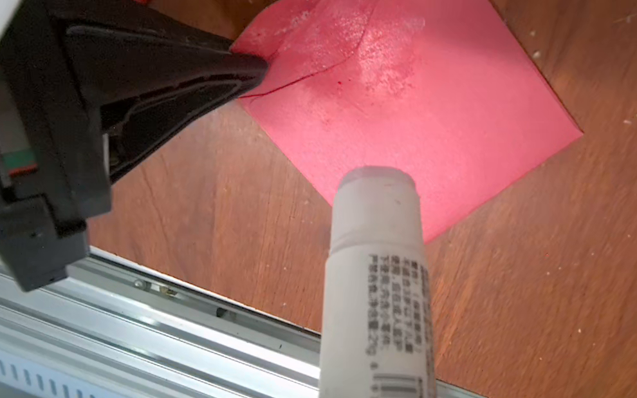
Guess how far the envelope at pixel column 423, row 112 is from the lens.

179 mm

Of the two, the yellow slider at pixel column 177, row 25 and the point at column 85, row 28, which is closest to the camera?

I don't see the yellow slider anywhere in the frame.

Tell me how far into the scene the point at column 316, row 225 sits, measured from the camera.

222 mm

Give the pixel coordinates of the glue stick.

column 374, row 313

